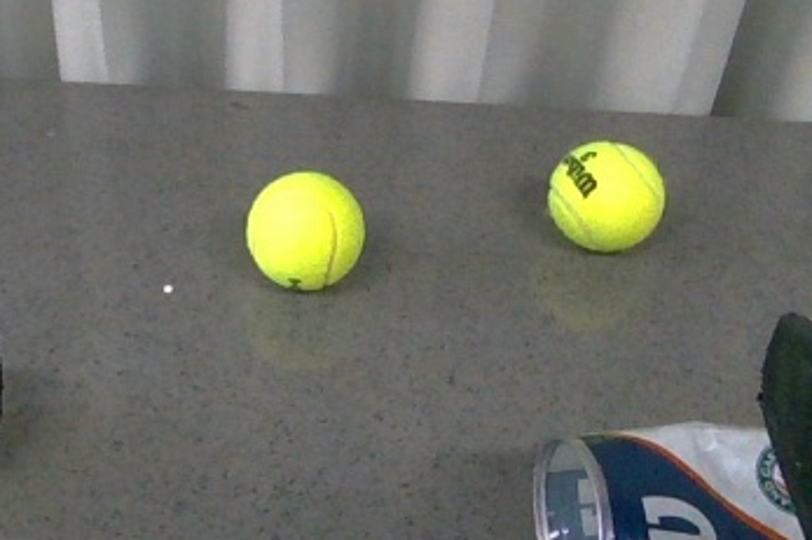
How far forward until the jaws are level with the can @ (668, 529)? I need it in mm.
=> 147 mm.
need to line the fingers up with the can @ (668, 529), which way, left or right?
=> Easy: right.
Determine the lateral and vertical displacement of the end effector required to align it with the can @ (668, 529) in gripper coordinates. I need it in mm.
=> It's 129 mm right and 217 mm down.
